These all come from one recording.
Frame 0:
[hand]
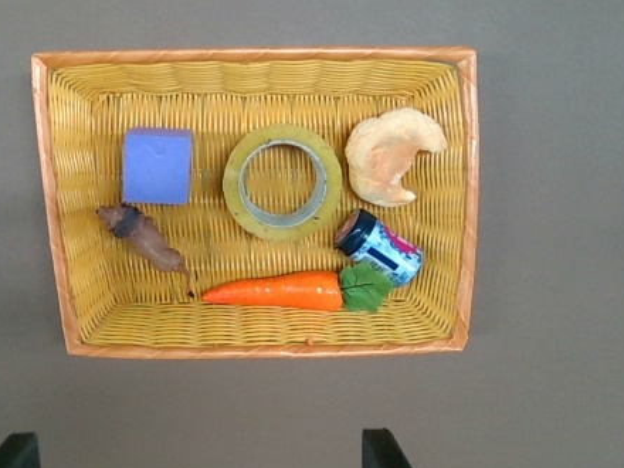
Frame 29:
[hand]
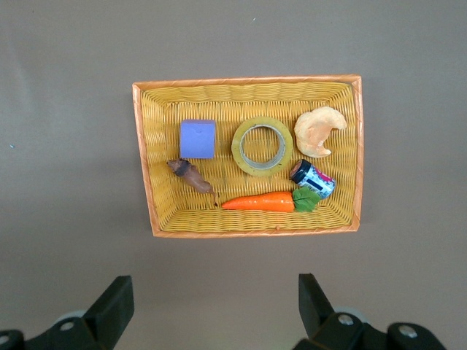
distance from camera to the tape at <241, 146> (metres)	0.522
